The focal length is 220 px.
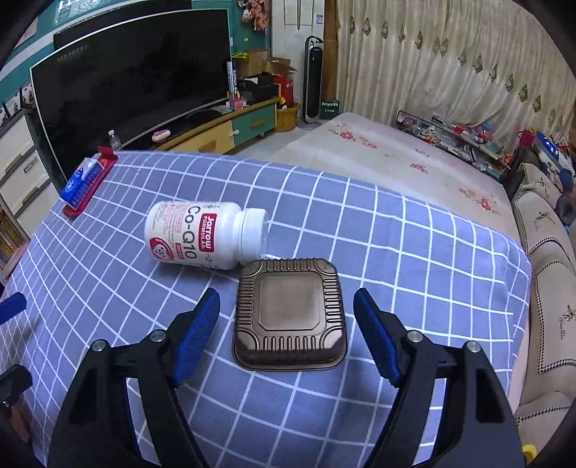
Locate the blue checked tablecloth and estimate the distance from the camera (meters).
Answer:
(107,288), 0.141 meters

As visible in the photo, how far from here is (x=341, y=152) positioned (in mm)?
1364

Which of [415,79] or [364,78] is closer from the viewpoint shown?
[415,79]

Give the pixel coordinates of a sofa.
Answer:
(547, 245)

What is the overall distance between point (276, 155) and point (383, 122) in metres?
1.550

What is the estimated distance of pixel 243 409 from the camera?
9.6 centimetres

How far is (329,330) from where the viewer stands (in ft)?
0.338

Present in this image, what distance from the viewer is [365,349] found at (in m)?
0.118

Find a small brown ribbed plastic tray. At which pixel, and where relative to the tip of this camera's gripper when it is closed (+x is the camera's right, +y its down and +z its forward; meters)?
(289,311), offset (0.001, 0.002, -0.020)

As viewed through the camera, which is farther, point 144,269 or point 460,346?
point 144,269

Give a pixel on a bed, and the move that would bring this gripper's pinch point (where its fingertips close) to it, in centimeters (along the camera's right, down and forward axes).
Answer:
(396, 162), offset (74.0, -53.3, 117.4)

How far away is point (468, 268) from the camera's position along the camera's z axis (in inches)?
5.41

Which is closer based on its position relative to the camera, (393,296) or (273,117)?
(393,296)

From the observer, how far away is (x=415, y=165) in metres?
1.291

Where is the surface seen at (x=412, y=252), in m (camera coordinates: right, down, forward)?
(0.097, 0.012, 0.150)

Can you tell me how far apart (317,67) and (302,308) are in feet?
7.209

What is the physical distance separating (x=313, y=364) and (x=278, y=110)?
2.058m

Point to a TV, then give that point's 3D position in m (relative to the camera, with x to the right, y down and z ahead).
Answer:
[136,83], at (-0.937, -0.959, 0.900)

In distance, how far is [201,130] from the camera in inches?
49.71

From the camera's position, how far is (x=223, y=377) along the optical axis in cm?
10.8

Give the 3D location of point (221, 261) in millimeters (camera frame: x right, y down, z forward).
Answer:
(-40, 16, 134)

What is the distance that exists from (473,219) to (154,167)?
4.757 feet
